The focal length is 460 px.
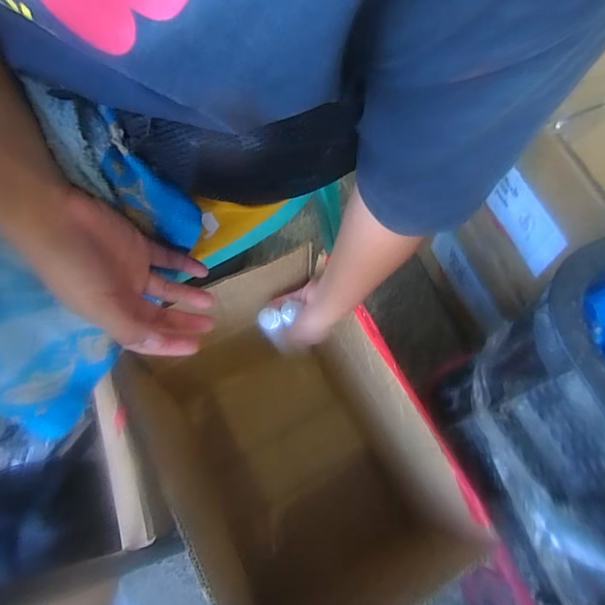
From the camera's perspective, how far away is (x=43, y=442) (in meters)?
0.730

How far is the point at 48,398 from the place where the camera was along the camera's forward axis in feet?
1.398

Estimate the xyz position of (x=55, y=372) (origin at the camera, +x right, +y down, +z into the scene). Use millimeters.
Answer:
(-227, 64, 417)

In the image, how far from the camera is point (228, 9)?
161 millimetres

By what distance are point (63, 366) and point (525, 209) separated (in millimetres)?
544

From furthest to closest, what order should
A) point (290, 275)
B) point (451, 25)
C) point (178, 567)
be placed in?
point (178, 567)
point (290, 275)
point (451, 25)

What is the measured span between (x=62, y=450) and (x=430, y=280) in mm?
696

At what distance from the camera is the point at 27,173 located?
0.278 m

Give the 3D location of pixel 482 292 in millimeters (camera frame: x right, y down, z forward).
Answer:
(286, -17, 729)

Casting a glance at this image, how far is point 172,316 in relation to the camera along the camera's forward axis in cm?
36.6

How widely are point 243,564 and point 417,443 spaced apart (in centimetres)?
35.8

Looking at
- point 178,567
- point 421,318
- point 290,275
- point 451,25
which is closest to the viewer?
point 451,25

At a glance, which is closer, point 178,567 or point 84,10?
point 84,10

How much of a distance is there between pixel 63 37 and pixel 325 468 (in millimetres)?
707

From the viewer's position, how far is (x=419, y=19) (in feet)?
0.510

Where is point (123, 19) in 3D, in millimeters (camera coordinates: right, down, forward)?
(-78, -124, 193)

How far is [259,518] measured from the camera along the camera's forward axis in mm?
736

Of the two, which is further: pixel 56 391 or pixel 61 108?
pixel 56 391

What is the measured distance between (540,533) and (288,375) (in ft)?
1.746

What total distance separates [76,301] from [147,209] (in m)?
0.080

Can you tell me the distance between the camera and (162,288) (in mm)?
362

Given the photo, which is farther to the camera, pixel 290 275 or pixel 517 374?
pixel 290 275

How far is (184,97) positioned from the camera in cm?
23.0
